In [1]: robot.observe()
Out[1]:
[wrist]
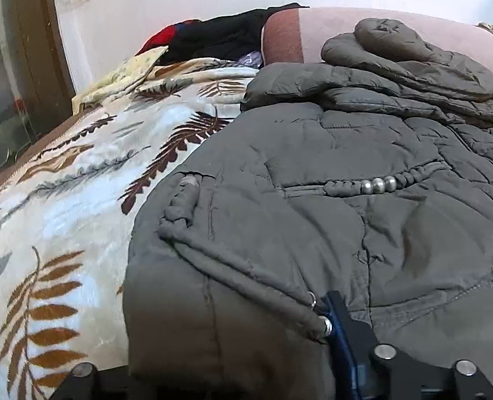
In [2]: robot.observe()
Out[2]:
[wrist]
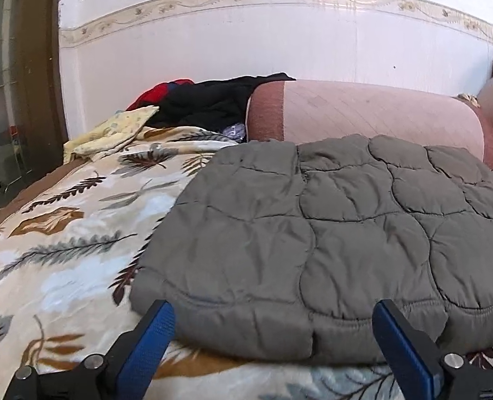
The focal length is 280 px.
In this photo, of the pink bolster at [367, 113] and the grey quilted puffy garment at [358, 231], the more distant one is the pink bolster.
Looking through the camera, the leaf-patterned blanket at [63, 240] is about 0.36 m away.
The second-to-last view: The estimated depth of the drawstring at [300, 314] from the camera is 0.08 m.
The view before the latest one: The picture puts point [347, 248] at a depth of 0.13 m.
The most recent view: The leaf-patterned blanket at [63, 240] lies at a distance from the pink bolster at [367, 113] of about 0.73 m.
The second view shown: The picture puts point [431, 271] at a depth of 0.16 m.
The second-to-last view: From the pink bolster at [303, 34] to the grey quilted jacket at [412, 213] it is 0.63 m.
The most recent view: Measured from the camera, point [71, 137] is 1.08 m away.
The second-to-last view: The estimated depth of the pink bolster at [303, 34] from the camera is 0.60 m.
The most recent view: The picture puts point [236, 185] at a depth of 0.29 m.
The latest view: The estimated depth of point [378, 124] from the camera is 0.66 m.
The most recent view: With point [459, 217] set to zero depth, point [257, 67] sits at 0.73 m.
